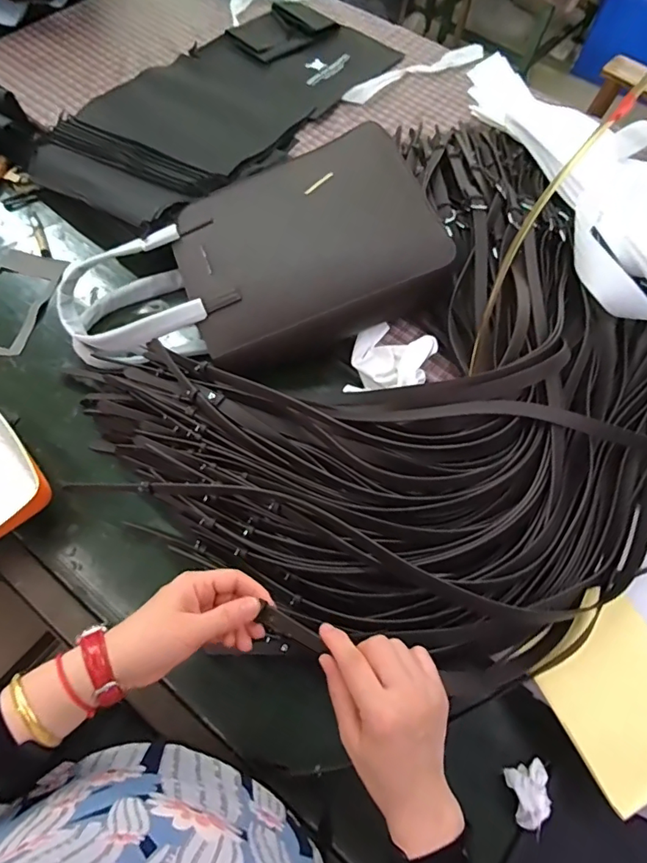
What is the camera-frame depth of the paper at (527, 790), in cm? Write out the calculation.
Edge pixels: (521, 764), (539, 831)
Physical span across the line of sight ≈ 7.7 cm
Span in pixels = √((539 − 521)² + (831 − 764)²) = 69 px
Focal length ≈ 480 px
Distance from the camera = focal length × physical span ÷ span in pixels = 480 × 7.7 ÷ 69 = 53.6 cm
